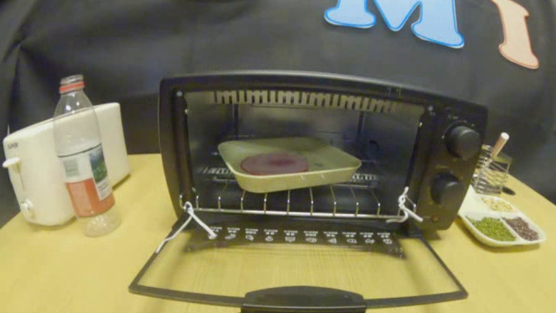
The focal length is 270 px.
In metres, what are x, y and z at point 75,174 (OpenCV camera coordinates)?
(-0.253, 0.008, 0.265)

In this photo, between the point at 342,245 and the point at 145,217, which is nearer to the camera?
the point at 342,245

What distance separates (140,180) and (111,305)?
0.32 metres

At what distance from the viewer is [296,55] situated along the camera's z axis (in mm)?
547

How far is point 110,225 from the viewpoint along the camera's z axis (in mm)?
311

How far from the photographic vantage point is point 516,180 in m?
0.52

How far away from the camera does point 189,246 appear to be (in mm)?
271

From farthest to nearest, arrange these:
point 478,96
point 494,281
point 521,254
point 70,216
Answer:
point 478,96
point 70,216
point 521,254
point 494,281

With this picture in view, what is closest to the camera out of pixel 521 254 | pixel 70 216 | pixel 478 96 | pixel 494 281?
pixel 494 281

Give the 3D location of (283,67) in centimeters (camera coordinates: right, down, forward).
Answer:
(0.7, -22.1, 55.5)

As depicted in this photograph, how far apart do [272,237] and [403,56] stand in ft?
1.73

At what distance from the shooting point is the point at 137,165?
545 mm

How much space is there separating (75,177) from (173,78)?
0.609 feet

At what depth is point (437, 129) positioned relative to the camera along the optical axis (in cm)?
23.7

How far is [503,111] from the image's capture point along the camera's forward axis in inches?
20.72

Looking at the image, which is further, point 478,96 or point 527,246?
point 478,96

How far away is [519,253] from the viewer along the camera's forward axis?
0.769 ft

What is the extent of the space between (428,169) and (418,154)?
0.02 metres

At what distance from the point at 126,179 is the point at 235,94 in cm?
36.1

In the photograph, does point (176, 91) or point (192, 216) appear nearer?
point (176, 91)

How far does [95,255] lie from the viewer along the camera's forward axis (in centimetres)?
25.6

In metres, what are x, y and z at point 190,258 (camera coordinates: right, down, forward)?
(-0.094, 0.116, 0.252)

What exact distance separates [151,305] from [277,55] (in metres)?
0.55
